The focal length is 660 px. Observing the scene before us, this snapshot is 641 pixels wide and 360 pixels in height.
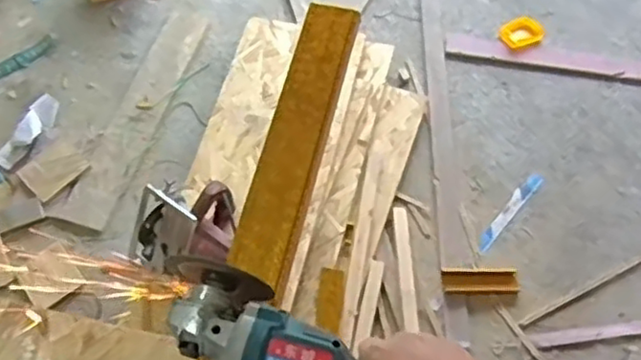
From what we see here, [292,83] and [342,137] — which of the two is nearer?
[292,83]

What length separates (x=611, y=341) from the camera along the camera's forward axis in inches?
54.01

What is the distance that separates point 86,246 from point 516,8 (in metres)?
1.244

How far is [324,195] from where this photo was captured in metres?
1.477

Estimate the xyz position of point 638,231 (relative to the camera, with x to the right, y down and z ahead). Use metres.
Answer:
(0.706, 0.114, 1.476)

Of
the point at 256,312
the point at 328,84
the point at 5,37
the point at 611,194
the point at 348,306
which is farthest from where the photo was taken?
the point at 5,37

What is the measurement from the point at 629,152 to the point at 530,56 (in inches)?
13.37

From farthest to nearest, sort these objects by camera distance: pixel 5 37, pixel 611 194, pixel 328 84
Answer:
pixel 5 37 > pixel 611 194 > pixel 328 84

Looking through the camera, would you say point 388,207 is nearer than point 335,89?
No

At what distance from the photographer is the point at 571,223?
4.898ft

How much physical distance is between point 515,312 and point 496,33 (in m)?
0.733

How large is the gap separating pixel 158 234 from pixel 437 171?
0.647 meters

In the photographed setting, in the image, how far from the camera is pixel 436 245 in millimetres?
1463

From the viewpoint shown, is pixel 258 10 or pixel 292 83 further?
pixel 258 10

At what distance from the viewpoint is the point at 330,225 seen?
144.6 centimetres

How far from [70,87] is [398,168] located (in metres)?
0.837

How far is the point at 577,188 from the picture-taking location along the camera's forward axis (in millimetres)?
1526

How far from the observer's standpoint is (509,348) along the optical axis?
1.346 meters

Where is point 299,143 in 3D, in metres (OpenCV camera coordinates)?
(-0.019, -0.035, 0.627)

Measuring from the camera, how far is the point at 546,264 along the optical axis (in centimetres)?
145.9

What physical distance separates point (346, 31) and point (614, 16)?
54.57 inches

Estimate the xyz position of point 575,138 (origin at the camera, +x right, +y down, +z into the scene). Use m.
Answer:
(0.613, -0.100, 1.597)

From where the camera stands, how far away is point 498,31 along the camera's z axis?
172.1 cm
